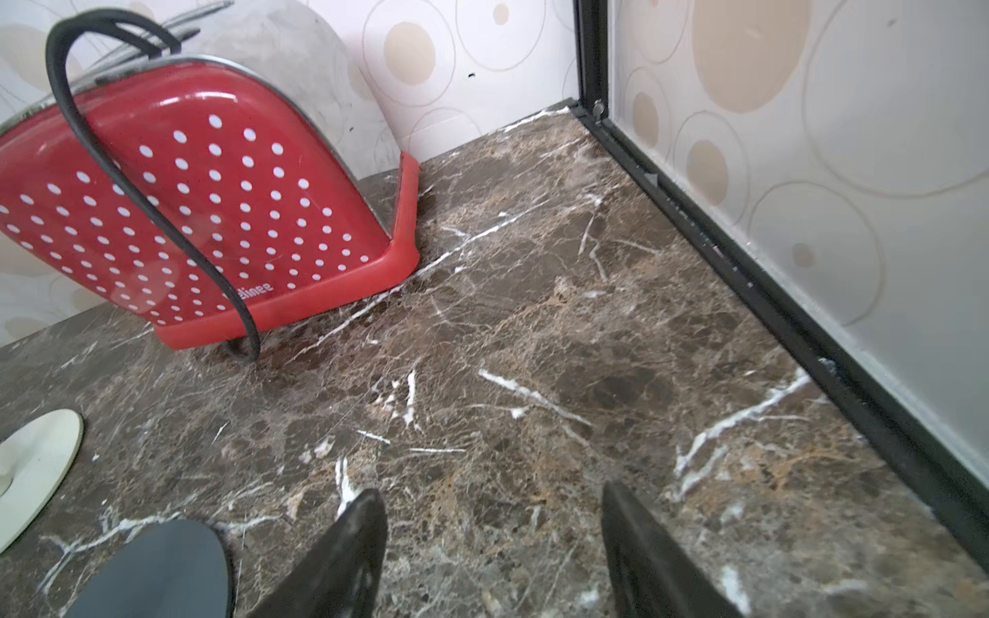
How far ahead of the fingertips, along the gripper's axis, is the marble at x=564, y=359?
approx. 5.3 in

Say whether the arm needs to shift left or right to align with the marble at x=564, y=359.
right

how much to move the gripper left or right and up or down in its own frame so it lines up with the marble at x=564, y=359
1.9 in right, 1.9 in down

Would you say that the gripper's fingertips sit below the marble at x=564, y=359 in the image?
yes

